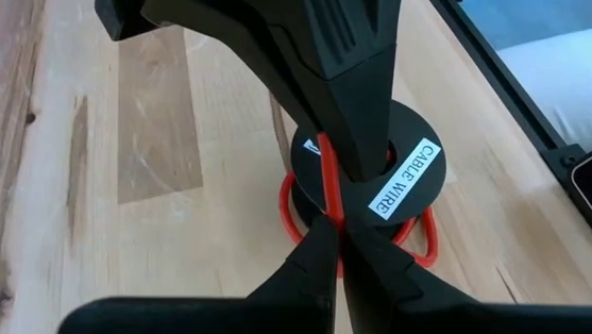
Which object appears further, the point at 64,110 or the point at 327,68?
the point at 64,110

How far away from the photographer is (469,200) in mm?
175

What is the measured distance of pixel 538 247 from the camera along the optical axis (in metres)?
0.163

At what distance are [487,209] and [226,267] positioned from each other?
0.133m

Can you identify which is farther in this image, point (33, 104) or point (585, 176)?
point (33, 104)

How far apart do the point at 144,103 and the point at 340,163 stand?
152mm

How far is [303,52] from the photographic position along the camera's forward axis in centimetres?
8.4

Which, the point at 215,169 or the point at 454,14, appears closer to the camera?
the point at 215,169

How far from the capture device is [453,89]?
213mm

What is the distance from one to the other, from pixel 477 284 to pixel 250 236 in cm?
10.8

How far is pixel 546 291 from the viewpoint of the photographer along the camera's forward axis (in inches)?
6.00

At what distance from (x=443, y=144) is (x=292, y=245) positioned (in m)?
0.103

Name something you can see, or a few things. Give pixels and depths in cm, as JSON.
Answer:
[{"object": "black spool", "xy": [416, 161], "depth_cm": 13.9}]

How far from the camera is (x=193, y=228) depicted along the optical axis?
16.8 cm

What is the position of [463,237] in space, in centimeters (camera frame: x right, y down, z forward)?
(8.2, 3.4, 16.5)

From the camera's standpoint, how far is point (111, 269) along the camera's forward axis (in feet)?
0.517

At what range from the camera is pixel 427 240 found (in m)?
0.163

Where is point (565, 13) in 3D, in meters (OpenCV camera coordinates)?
(1.135, -0.645, 1.432)
